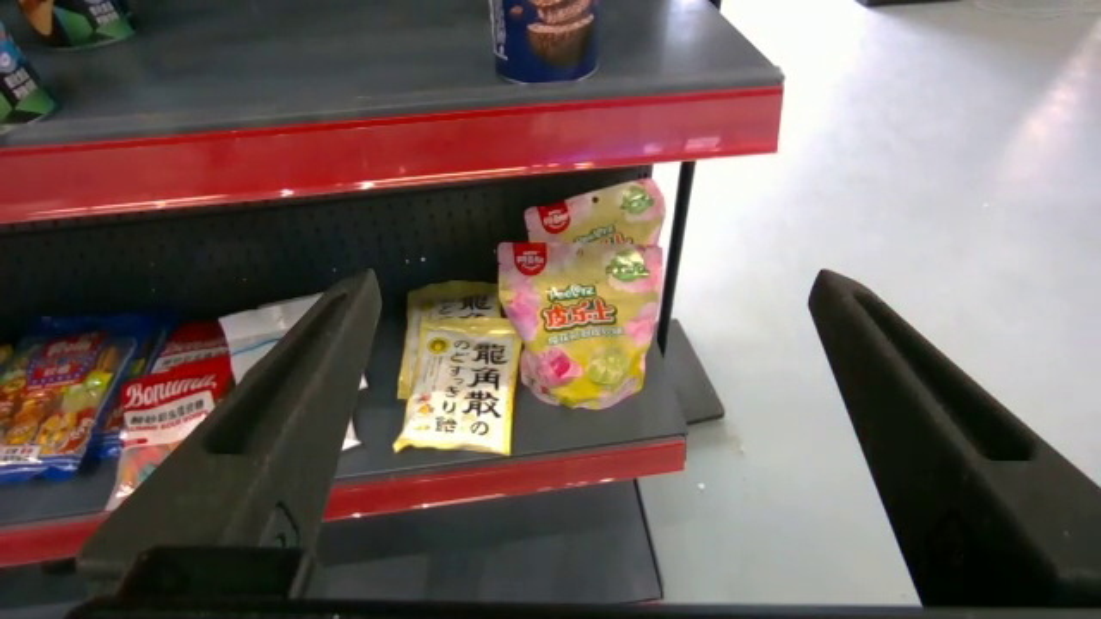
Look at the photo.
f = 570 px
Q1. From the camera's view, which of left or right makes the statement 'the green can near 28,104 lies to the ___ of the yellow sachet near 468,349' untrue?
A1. right

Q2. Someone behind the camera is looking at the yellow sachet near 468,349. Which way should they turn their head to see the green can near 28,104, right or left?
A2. left

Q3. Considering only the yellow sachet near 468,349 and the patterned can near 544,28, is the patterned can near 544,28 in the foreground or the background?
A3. the foreground

